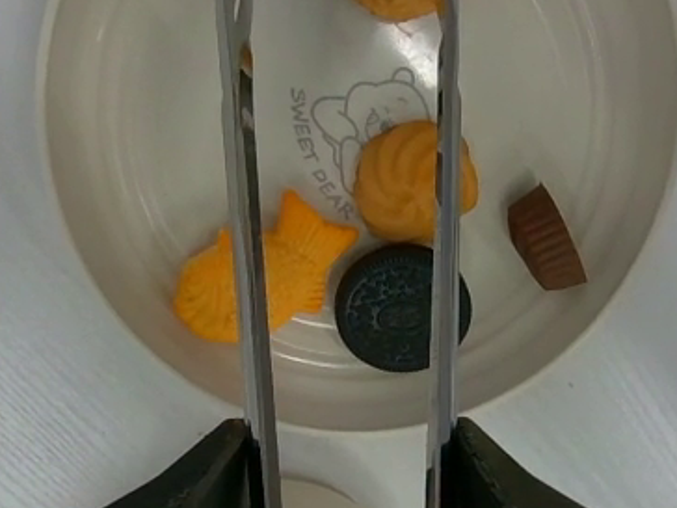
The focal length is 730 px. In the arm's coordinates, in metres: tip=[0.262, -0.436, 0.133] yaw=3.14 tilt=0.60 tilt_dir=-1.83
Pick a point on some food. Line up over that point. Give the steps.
Food: pixel (305, 244)
Where the gripper would land: (299, 314)
Offset right in the image ≈ 0.003 m
Offset up in the image ≈ 0.023 m
Image right, in the arm's axes = (cos(yaw), sin(yaw)) = (cos(3.14), sin(3.14)) = (-1.000, 0.002)
Image up, in the arm's axes = (-sin(yaw), cos(yaw)) = (-0.002, -1.000)
Move = offset right × image right + offset up × image up = 0.003 × (-1.000, 0.002) + 0.023 × (-0.002, -1.000) = (-0.003, -0.023) m
New position = tip + move = (0.262, -0.436) + (-0.003, -0.023) = (0.259, -0.459) m
Distance to move = √((-0.003)² + (-0.023)²) = 0.023 m
Lined up before moving (within 0.02 m)? 0.023 ≥ 0.02, so no
